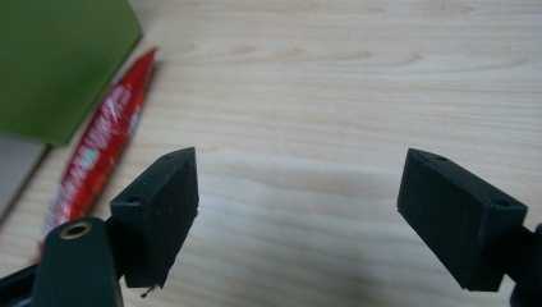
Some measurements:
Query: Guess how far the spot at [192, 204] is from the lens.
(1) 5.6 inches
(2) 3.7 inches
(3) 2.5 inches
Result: 2
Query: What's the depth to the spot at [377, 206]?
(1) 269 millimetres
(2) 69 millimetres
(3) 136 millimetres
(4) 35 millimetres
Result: 3
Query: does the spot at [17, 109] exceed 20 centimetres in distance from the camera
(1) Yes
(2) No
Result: 2
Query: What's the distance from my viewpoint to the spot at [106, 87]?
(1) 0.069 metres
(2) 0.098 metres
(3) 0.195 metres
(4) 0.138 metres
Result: 3
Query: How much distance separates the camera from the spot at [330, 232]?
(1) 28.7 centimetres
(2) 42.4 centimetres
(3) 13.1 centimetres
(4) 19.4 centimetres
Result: 3
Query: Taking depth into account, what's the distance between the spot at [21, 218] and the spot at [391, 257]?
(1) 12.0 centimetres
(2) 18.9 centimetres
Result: 2
